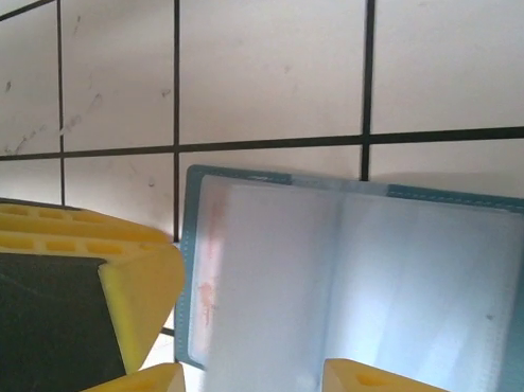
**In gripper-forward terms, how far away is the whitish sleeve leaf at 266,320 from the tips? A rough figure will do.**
0.08 meters along the approach axis.

